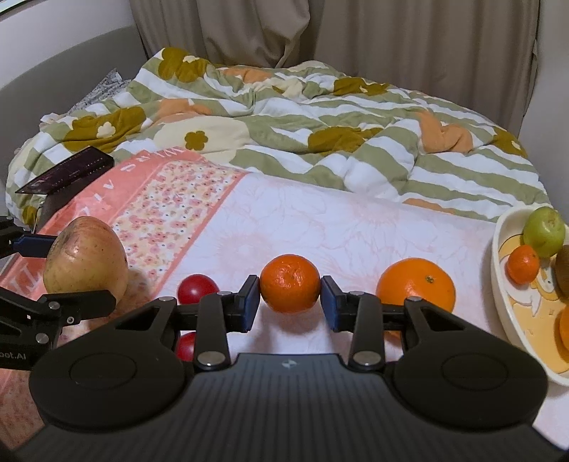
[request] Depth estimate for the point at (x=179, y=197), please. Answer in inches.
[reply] 10.5
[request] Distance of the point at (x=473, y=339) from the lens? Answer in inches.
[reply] 2.2
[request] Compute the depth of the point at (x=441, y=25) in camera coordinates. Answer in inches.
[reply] 30.9
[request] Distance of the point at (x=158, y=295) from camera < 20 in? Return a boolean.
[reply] True
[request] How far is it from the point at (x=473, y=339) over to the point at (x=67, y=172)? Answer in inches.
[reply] 34.6
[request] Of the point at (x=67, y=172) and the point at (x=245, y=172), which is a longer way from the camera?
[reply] point at (x=67, y=172)
